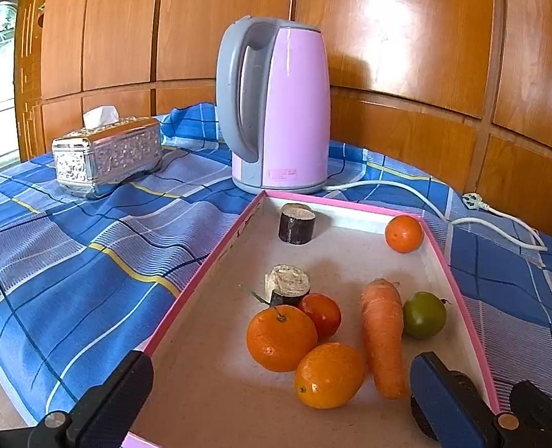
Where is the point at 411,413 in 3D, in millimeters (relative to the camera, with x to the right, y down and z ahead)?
(77, 105, 141)

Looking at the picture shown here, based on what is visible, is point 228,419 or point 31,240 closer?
point 228,419

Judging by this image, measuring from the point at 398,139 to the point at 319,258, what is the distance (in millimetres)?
368

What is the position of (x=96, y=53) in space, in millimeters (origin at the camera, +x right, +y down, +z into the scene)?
(-563, -563, 772)

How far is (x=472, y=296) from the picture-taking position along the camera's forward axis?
0.258 meters

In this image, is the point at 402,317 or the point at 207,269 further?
the point at 207,269

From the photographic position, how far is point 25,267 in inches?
9.52

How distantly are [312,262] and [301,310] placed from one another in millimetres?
94

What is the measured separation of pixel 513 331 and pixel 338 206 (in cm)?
23.0

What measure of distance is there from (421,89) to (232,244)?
453 millimetres

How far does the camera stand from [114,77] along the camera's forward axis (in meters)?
0.777

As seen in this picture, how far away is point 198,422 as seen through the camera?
13.2 centimetres

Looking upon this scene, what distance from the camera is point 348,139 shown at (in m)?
0.583

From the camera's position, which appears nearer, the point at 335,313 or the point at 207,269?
the point at 335,313

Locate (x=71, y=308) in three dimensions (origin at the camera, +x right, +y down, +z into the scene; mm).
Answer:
(-160, 61, 200)

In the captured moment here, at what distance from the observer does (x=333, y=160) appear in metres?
0.582

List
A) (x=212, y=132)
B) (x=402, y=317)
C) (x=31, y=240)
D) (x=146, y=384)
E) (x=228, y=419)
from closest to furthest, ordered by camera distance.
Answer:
(x=146, y=384), (x=228, y=419), (x=402, y=317), (x=31, y=240), (x=212, y=132)

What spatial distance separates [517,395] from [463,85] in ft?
1.731

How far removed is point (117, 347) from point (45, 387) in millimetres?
64

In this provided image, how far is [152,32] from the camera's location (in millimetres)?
668

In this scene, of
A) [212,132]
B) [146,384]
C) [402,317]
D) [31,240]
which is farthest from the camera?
[212,132]

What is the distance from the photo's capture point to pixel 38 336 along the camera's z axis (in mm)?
173

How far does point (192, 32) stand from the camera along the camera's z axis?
63.0 centimetres
